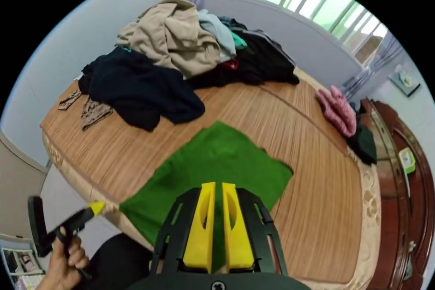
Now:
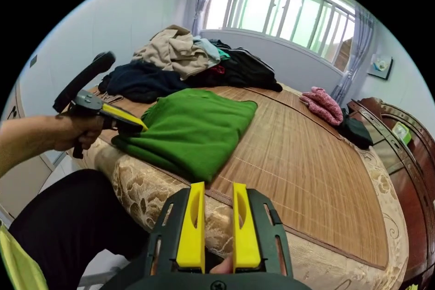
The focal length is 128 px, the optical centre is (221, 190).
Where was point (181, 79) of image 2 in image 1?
[184, 78]
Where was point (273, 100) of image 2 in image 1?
[290, 107]
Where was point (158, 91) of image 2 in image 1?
[158, 109]
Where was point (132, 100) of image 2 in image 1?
[126, 121]
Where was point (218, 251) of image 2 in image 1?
out of view
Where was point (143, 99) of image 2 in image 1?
[140, 123]
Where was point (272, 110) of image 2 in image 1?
[289, 131]
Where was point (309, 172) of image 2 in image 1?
[307, 223]
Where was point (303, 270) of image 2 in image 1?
out of view
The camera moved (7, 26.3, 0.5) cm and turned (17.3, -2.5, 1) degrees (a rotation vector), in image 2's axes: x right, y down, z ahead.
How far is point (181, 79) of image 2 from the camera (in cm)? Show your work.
In image 1: (184, 78)
Lens distortion: too large to triangulate
Depth ≈ 49.0 cm
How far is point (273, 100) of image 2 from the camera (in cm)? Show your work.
In image 1: (290, 107)
Lens distortion: too large to triangulate
Depth ≈ 60.0 cm
